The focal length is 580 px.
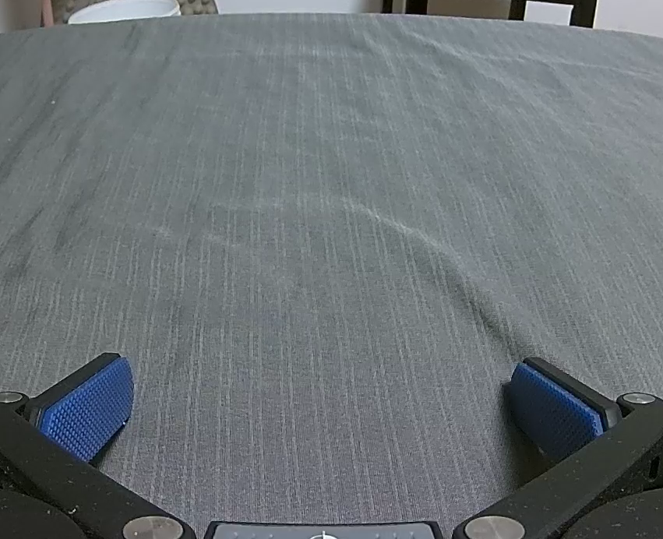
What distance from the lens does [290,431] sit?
150mm

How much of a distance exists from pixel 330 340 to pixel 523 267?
0.079 metres

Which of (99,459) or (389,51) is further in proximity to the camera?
(389,51)

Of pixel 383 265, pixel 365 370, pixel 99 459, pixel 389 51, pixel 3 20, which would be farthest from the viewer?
pixel 3 20

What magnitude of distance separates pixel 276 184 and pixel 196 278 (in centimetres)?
6.4

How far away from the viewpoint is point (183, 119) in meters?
0.285

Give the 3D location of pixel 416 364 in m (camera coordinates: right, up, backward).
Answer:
(0.025, -0.029, -0.170)

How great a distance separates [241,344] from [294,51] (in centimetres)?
24.6

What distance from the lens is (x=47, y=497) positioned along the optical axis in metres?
0.071

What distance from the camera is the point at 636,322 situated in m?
0.177

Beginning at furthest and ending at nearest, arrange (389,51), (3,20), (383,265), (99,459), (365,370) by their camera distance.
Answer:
(3,20)
(389,51)
(383,265)
(365,370)
(99,459)

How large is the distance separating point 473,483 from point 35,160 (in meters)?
0.240

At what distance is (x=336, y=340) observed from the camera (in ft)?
0.582

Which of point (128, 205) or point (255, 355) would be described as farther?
point (128, 205)

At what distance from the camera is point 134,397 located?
0.508 feet

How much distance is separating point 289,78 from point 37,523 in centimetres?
29.9

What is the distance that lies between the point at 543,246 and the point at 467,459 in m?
0.110

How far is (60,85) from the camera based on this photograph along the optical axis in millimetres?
321

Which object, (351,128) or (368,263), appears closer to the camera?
(368,263)

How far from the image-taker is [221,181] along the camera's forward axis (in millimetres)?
241

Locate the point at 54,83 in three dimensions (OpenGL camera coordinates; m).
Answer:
(-0.177, 0.115, -0.323)

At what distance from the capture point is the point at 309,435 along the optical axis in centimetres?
14.9

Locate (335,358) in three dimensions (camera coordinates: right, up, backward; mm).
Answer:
(1, -27, -172)
